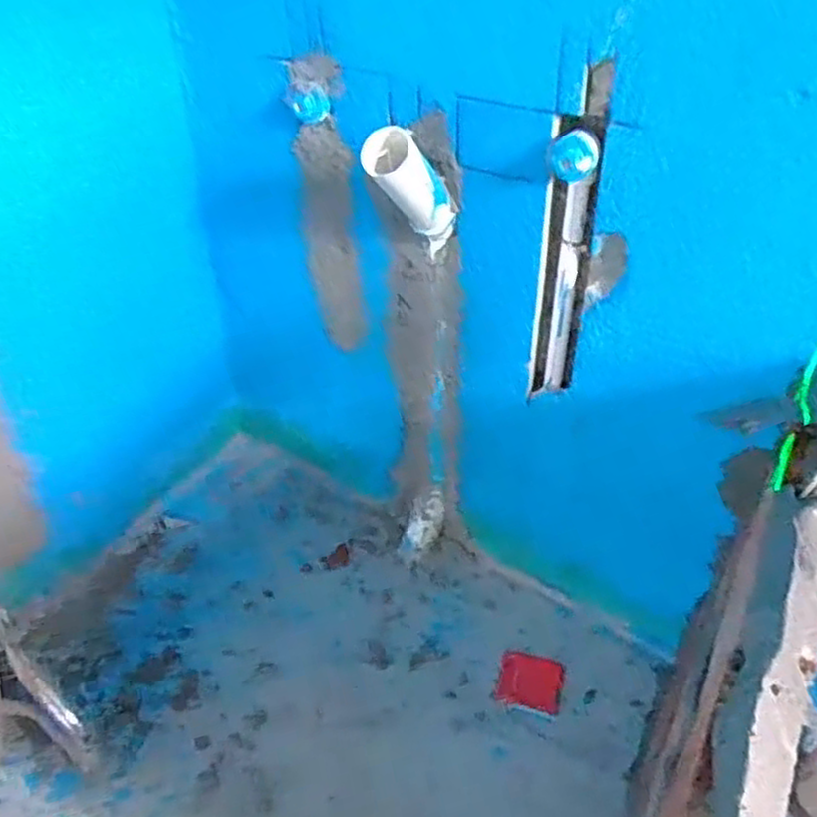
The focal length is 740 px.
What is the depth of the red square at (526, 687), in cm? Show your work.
Endpoints: (498, 675), (562, 690)
Actual span ≈ 8.3 cm
Span in pixels = √((562 - 498)² + (690 - 675)²) = 66 px
Depth = focal length · actual span / span in pixels = 740 · 8.3 / 66 = 93.1 cm
